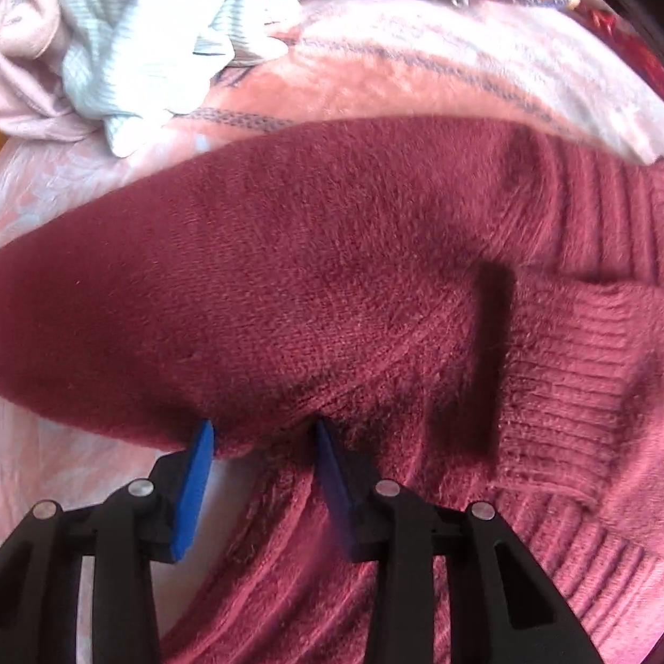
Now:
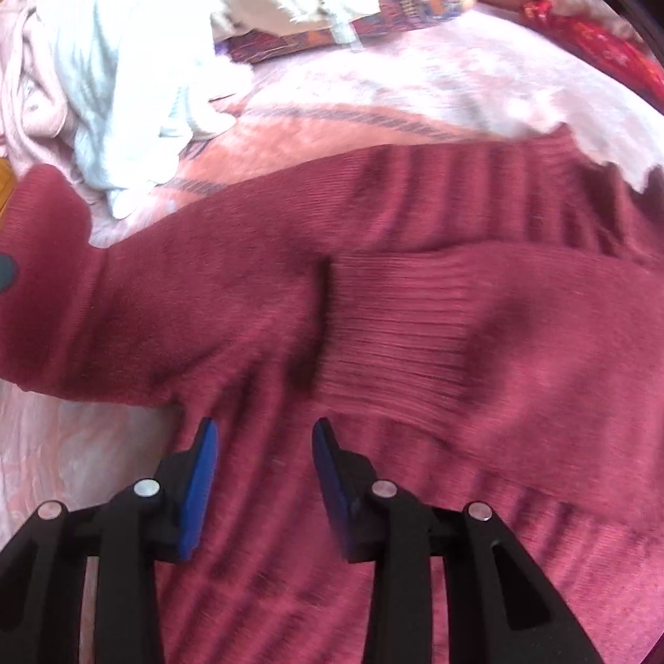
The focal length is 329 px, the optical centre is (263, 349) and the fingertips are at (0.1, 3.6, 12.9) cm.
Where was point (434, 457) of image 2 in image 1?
[573, 522]
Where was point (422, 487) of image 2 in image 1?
[557, 554]
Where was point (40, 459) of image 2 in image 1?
[19, 486]
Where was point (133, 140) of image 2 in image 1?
[160, 49]
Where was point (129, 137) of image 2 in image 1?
[153, 45]
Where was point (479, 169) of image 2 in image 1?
[614, 187]
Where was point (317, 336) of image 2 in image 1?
[477, 380]
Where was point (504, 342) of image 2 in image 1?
[647, 404]
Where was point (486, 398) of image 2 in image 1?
[626, 463]
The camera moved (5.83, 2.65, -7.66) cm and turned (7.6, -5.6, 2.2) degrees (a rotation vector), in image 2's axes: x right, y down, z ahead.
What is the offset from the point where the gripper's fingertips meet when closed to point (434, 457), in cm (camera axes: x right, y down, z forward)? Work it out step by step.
Same point in image 1: (573, 522)
Lens distortion: too large to triangulate
Estimated depth ≈ 12.2 cm
Right of the camera ≈ 7.3 cm
Down from the camera ≈ 4.6 cm
From the fingertips = (right, down, depth) − fingertips = (7.3, 4.6, 12.2) − (0.1, 3.6, 12.9) = (7.2, 1.0, -0.7) cm
Is that point where the fingertips would close? no
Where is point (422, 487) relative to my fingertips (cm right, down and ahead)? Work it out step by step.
Same point in image 1: (557, 554)
Lens distortion: too large to triangulate
Estimated depth ≈ 12.0 cm
Right of the camera ≈ 6.8 cm
Down from the camera ≈ 5.9 cm
From the fingertips = (right, down, depth) − fingertips = (6.8, 5.9, 12.0) − (0.1, 3.6, 12.9) = (6.7, 2.3, -0.9) cm
Is that point where the fingertips would close? no
